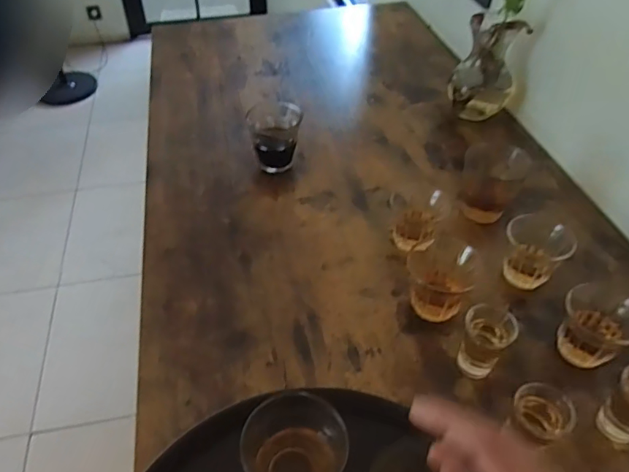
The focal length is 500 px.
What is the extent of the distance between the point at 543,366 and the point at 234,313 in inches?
12.77

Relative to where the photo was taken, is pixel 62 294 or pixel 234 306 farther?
pixel 62 294

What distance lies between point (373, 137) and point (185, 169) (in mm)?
301

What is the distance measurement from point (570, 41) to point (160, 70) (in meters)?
0.702

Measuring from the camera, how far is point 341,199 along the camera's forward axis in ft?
2.280

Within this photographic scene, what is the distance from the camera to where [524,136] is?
0.804 metres

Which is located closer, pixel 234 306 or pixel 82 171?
pixel 234 306

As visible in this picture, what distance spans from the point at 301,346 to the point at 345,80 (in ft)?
1.870

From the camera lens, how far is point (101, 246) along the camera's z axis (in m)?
2.211

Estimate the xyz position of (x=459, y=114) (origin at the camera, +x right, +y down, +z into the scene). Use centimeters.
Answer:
(24.8, -20.9, 87.7)

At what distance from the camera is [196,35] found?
1094 mm

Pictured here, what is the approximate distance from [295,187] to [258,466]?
1.330 ft

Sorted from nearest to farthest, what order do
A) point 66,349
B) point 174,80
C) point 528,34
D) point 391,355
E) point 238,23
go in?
point 391,355, point 528,34, point 174,80, point 238,23, point 66,349

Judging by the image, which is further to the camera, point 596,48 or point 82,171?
point 82,171

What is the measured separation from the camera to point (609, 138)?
0.669 metres

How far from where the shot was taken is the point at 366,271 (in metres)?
0.603

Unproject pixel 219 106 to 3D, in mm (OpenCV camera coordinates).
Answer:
(-169, -229, 872)

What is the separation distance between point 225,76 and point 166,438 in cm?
70.4

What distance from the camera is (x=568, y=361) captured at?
20.18 inches

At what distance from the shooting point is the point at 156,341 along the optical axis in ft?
1.720

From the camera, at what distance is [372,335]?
0.539 meters

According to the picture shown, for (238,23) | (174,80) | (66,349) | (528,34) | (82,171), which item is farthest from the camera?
(82,171)

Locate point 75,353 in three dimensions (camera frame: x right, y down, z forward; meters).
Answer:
(-0.875, 0.430, 1.768)
